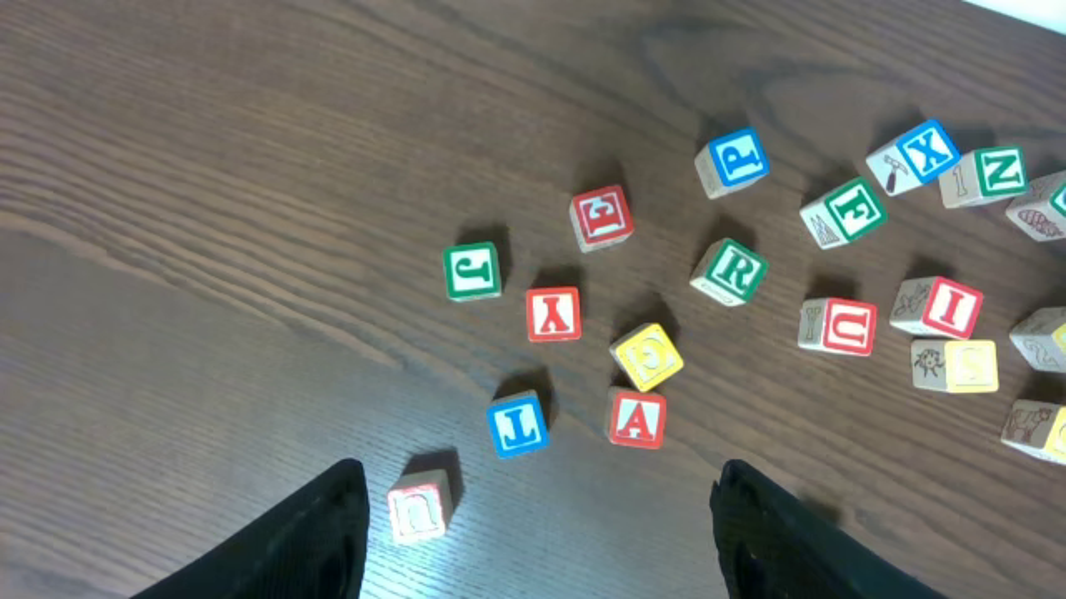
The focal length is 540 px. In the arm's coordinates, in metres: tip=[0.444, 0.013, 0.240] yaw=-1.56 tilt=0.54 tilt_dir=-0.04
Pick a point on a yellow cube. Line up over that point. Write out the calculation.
Yellow cube: pixel (645, 355)
Where the gripper would land: (522, 384)
Offset right in the image ≈ 0.070 m
Offset up in the image ≈ 0.020 m
Image right, in the arm's axes = (cos(yaw), sin(yaw)) = (cos(-1.56), sin(-1.56)) = (0.011, -1.000)
Image up, in the arm's axes = (-sin(yaw), cos(yaw)) = (1.000, 0.011)
Move = offset right · image right + offset up · image up = 0.070 · (0.011, -1.000) + 0.020 · (1.000, 0.011) = (0.021, -0.070) m
Goal = tip + move = (0.444, 0.013) + (0.021, -0.070) = (0.465, -0.057) m
Distance to move = √(0.021² + (-0.070)²) = 0.073 m
Already lined up (within 0.02 m)? 0.073 ≥ 0.02, so no
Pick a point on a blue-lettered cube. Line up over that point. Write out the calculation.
Blue-lettered cube: pixel (517, 415)
Where the gripper would land: (522, 384)
Offset right in the image ≈ -0.003 m
Offset up in the image ≈ -0.015 m
Image right, in the arm's axes = (cos(yaw), sin(yaw)) = (cos(-1.56), sin(-1.56)) = (0.011, -1.000)
Image up, in the arm's axes = (-sin(yaw), cos(yaw)) = (1.000, 0.011)
Move = offset right · image right + offset up · image up = -0.003 · (0.011, -1.000) + (-0.015) · (1.000, 0.011) = (-0.015, 0.003) m
Goal = tip + move = (0.444, 0.013) + (-0.015, 0.003) = (0.429, 0.016) m
Distance to move = √((-0.015)² + 0.003²) = 0.015 m
Already lined up (within 0.02 m)? 0.015 < 0.02, so yes
